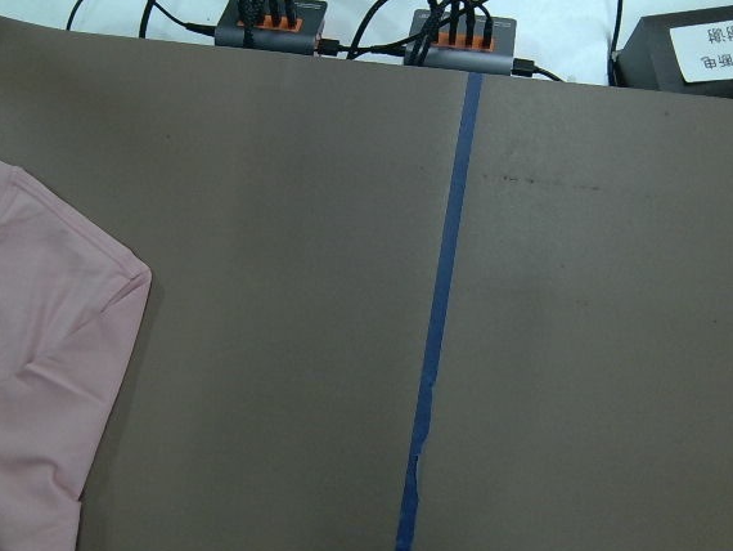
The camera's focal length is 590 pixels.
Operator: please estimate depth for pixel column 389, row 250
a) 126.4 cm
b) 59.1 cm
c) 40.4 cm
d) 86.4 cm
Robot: c
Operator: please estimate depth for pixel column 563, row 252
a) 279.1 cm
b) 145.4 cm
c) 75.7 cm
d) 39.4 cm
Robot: d
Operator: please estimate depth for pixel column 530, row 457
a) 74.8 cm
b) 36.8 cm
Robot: b
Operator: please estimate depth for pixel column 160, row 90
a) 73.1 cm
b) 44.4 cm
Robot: b
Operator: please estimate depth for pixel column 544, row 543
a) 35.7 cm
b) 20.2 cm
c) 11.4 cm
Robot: a
